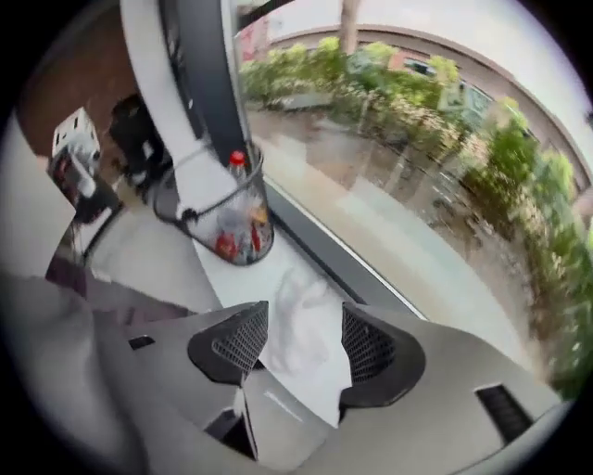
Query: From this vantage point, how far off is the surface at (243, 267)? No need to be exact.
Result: around 36cm
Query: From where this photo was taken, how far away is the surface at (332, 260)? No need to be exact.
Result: around 29cm
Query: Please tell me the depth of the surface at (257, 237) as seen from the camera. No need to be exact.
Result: around 30cm
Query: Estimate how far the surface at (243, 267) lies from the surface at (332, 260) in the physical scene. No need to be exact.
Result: around 23cm
